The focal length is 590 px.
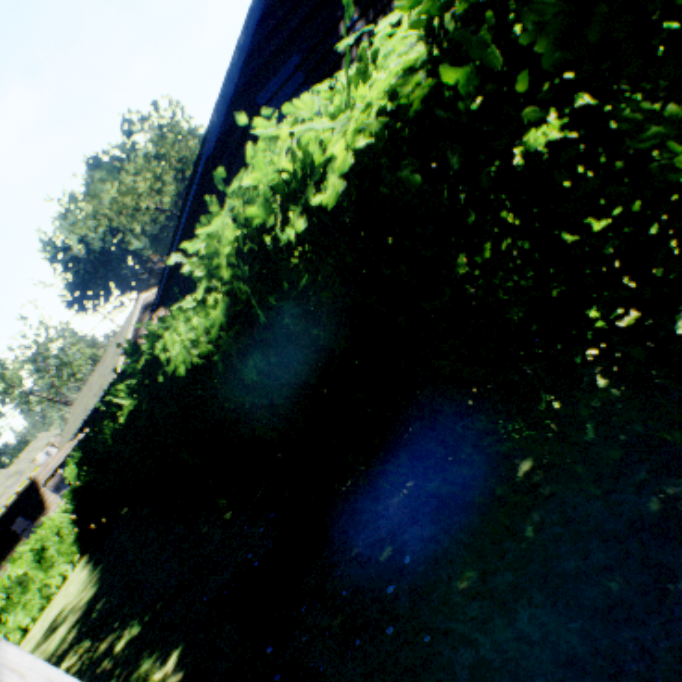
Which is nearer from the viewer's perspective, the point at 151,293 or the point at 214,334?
the point at 214,334

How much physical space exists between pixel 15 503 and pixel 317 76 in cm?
3258

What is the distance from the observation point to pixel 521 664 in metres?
3.36

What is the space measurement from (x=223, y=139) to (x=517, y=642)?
10.9m

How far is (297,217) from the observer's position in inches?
99.0

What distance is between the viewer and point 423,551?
5033mm

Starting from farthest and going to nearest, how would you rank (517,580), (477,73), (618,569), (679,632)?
(517,580)
(618,569)
(679,632)
(477,73)

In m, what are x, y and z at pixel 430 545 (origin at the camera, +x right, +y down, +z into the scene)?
(0.79, 1.81, 5.00)

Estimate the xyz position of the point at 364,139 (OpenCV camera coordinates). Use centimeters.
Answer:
(9, -74, 234)

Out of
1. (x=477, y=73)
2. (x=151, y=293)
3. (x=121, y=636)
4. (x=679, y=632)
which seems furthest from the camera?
(x=151, y=293)

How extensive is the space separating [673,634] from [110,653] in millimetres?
11343

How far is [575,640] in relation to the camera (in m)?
3.20

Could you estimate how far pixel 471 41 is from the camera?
1812 mm

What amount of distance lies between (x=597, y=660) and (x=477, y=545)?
60.6 inches

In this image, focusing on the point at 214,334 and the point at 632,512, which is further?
the point at 214,334

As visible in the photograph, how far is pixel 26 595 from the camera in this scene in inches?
937

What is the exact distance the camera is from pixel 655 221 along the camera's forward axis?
87.1 inches

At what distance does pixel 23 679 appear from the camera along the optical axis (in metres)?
2.39

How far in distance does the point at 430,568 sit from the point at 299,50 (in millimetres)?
10819

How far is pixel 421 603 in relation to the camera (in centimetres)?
453

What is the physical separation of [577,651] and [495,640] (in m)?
0.64

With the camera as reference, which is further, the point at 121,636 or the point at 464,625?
the point at 121,636

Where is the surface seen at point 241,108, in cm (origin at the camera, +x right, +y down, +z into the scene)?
(-187, -430, 1186)
